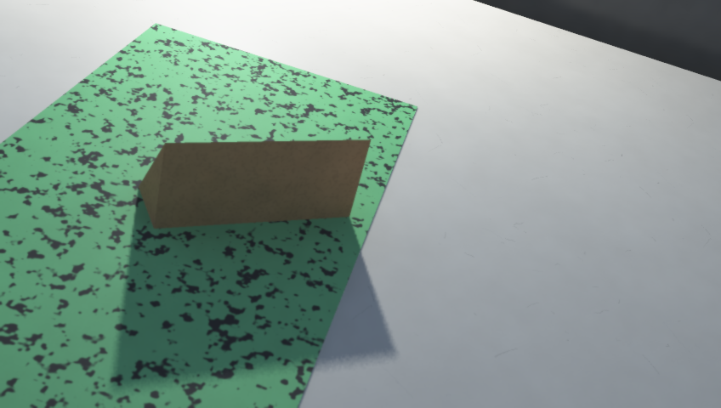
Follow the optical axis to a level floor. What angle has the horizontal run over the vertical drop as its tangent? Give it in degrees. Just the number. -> 57
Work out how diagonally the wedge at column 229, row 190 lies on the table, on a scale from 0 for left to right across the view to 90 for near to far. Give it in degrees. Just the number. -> 24
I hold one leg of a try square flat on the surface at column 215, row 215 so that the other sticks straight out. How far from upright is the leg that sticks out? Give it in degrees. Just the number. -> 90
